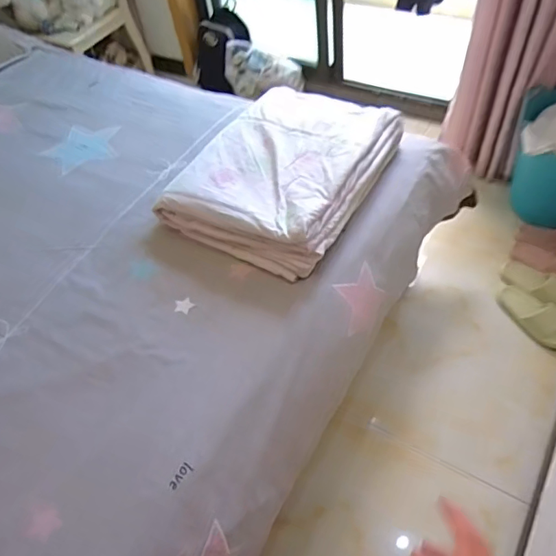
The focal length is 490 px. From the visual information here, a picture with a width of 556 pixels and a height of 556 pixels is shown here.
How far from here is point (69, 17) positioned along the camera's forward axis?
192.3cm

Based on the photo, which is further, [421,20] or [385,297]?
[421,20]

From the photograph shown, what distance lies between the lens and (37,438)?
93.2 cm

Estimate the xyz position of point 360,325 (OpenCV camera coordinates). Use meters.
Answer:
(0.184, 0.107, 1.098)

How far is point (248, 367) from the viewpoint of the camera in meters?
0.962

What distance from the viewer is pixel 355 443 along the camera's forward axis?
139.6 centimetres

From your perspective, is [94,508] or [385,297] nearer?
[94,508]

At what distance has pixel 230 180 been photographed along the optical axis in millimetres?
1165

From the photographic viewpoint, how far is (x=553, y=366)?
53.92 inches

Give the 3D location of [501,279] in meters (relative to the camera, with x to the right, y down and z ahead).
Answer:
(0.711, 0.005, 1.561)

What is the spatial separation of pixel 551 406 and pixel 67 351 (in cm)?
122.9

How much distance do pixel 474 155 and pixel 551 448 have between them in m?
1.030

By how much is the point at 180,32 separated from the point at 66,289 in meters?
1.568

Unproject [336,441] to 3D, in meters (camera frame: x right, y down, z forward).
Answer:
(0.168, 0.466, 1.400)

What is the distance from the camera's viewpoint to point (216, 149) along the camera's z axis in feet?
4.067

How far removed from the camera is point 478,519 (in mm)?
1207

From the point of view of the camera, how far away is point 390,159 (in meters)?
1.228

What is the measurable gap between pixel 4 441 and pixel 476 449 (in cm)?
112.6

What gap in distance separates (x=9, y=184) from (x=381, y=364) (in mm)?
1230

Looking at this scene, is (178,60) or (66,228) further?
(178,60)

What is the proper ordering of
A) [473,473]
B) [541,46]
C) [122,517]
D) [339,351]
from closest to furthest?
[122,517], [339,351], [473,473], [541,46]

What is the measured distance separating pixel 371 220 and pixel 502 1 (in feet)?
2.660

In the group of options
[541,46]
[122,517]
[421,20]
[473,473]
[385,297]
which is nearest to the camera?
[122,517]
